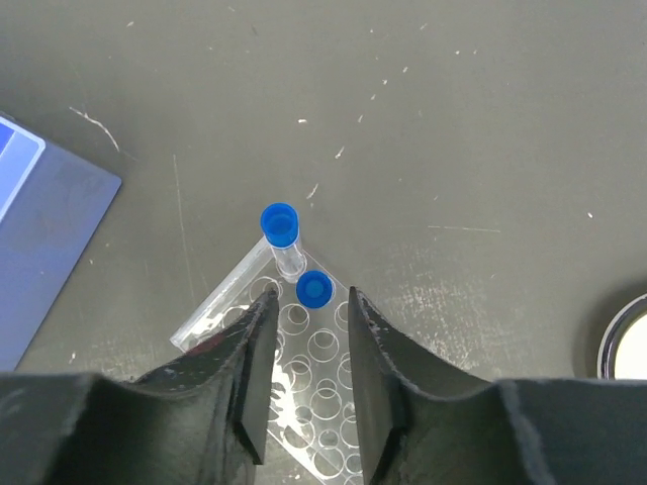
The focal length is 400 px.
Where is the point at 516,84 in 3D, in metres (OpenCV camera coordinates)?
(0.112, -0.094, 0.229)

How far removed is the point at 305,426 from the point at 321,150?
0.155 metres

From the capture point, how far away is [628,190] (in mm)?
224

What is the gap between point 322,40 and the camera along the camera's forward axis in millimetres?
232

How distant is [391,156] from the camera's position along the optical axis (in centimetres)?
22.7

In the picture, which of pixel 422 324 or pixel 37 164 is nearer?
pixel 37 164

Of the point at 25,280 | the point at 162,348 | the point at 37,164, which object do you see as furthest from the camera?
the point at 162,348

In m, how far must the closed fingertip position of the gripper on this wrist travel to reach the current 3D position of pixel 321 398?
0.092

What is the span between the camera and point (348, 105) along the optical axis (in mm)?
229

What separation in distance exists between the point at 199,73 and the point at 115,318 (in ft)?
0.493

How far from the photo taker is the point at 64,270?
21.5 centimetres

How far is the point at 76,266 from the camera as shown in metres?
0.225

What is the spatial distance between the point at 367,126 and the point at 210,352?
175 millimetres

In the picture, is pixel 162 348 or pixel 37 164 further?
pixel 162 348

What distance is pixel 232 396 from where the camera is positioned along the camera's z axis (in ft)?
0.238

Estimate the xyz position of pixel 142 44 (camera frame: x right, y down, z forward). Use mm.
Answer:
(-108, -120, 234)

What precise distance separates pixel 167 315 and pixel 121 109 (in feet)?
0.406

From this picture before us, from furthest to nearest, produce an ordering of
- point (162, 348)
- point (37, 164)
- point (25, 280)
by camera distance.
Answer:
point (162, 348) → point (25, 280) → point (37, 164)

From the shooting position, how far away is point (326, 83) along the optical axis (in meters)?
0.230

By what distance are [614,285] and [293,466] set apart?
20.5 centimetres

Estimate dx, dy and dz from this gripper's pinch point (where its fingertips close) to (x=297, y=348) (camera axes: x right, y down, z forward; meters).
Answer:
(-0.010, 0.036, 0.068)

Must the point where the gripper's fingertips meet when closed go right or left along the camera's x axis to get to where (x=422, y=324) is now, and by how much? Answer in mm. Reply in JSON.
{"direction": "right", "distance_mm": 59}

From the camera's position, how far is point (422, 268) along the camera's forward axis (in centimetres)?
22.2

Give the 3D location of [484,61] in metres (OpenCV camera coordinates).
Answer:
(0.094, -0.108, 0.230)

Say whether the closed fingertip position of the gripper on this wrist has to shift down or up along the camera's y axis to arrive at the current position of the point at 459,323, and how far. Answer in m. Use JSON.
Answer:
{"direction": "down", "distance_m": 0.023}

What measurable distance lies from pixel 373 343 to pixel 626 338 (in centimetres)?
18.5
